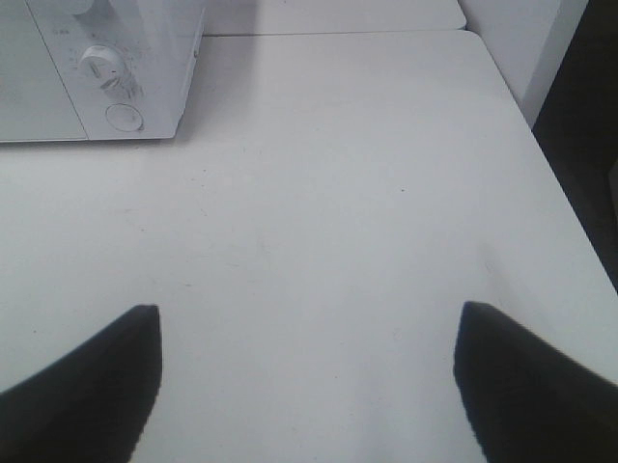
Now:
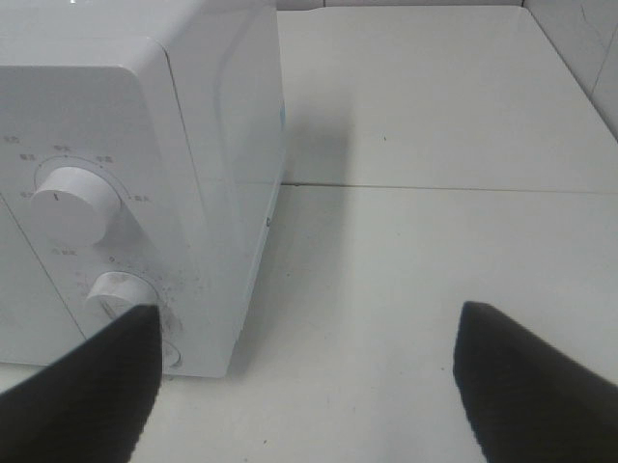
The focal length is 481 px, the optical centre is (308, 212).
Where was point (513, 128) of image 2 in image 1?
out of view
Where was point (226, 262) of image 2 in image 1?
[167, 55]
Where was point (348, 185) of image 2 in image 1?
[256, 34]
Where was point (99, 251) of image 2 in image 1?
[85, 28]
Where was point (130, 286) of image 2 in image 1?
[108, 53]
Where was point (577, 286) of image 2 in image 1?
[410, 85]
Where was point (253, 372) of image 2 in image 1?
[193, 141]
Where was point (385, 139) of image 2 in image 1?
[285, 2]
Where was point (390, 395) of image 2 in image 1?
[284, 145]
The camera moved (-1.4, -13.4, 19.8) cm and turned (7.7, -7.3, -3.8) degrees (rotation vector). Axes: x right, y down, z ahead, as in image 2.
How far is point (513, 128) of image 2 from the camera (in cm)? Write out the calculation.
In image 1: out of view, so can't triangulate
Depth ~ 62.2 cm
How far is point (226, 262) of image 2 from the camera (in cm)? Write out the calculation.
In image 1: (167, 55)
Lens distortion: small
Corrected for the turn = (167, 55) rotated by (-7.7, 7.3, 3.8) degrees = (243, 121)
Disparity in y = 121 - 262 = -141 px
Pixels from centre = 121 - 212 = -91 px
Depth = (focal length * move down - pixels from centre * move ahead) / disparity = (481 * (-13.4) - (-91) * 19.8) / (-141) = (-6445.4 - (-1801.8)) / (-141) = -4643.6 / (-141) = 32.9 cm
